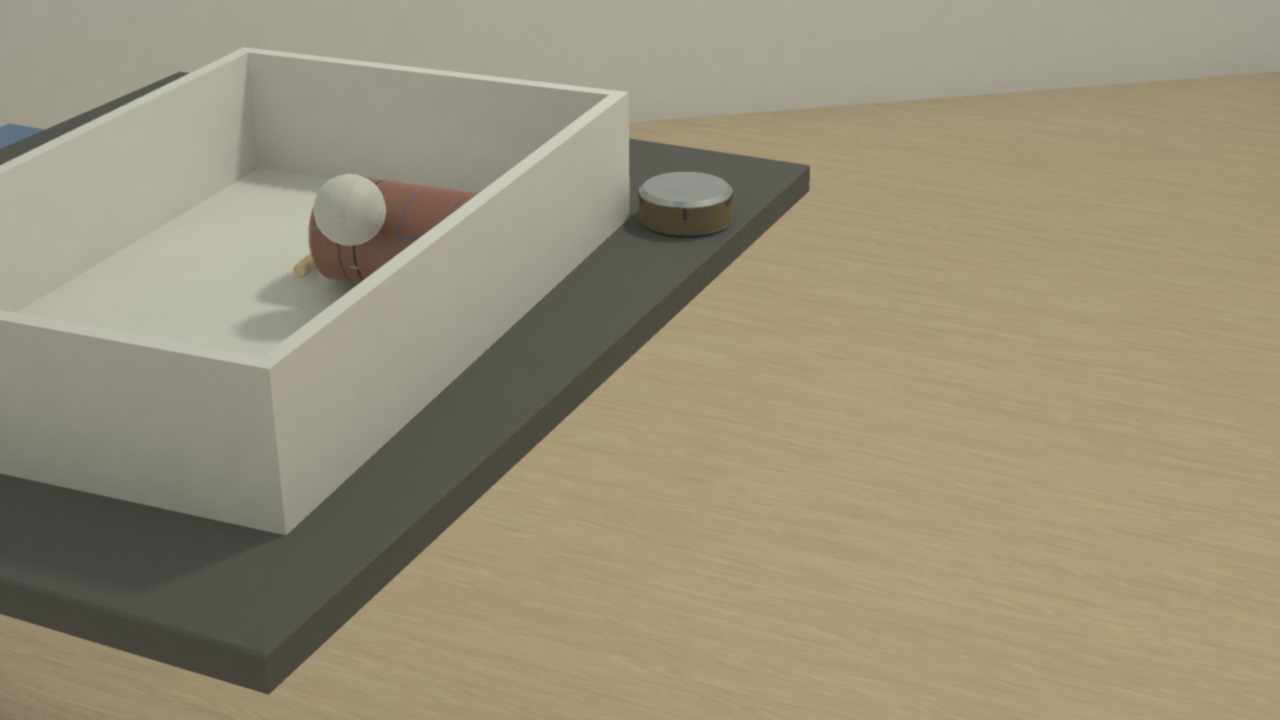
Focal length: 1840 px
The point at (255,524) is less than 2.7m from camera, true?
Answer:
Yep.
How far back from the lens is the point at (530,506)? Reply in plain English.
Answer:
It's 2.89m away.
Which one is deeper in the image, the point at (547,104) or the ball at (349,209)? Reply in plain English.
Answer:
My answer is the point at (547,104).
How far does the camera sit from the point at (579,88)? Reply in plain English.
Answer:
Looks like 1.65m.
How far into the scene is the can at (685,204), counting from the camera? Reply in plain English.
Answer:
I'd estimate 1.63m.
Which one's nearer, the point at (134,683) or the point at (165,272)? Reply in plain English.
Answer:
the point at (165,272)
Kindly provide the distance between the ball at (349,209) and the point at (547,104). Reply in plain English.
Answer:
Just about 0.29m.
